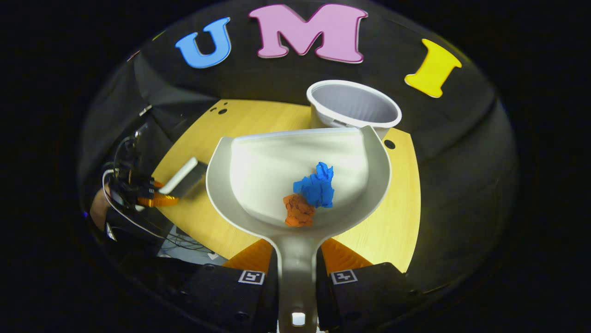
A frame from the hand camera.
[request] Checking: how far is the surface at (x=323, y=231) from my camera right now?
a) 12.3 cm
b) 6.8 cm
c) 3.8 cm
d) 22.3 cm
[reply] a)
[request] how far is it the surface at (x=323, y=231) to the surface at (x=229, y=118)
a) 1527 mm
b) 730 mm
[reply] b)
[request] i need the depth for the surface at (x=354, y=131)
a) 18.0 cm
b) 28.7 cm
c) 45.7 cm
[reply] a)
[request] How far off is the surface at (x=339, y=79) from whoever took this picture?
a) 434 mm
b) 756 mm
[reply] a)
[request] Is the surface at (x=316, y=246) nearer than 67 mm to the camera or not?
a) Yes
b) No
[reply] b)
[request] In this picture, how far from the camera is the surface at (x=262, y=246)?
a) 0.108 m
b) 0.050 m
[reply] a)
